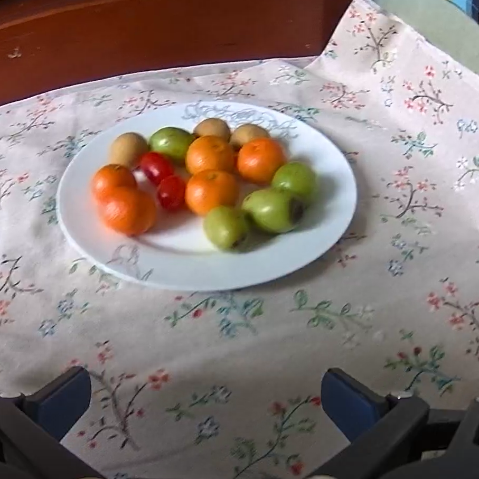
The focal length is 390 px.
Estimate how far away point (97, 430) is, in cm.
16.6
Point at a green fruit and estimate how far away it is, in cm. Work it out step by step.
Position in the image: (273, 209)
Edges: (259, 189), (292, 228)
Size in pixels = √((292 - 259)² + (228 - 189)²) = 51 px
True size ≈ 2.9 cm
Distance = focal length × true size / size in pixels = 390 × 2.9 / 51 = 22.2 cm
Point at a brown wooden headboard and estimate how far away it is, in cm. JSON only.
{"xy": [83, 14], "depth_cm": 30.9}
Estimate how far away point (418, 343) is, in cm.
18.3
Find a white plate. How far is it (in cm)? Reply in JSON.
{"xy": [174, 257], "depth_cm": 21.8}
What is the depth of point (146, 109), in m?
0.34
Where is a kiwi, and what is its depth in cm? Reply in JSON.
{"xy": [212, 126], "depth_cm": 27.2}
